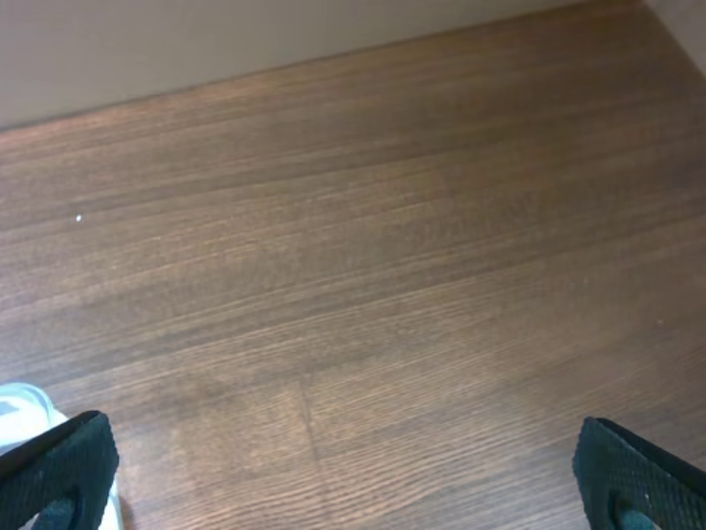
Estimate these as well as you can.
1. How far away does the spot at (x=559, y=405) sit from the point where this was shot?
0.354 m.
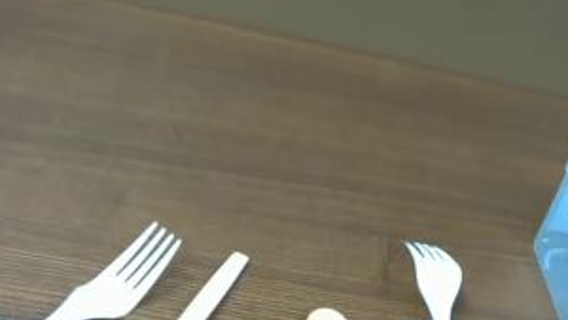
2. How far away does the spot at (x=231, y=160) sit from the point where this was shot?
0.425 m.
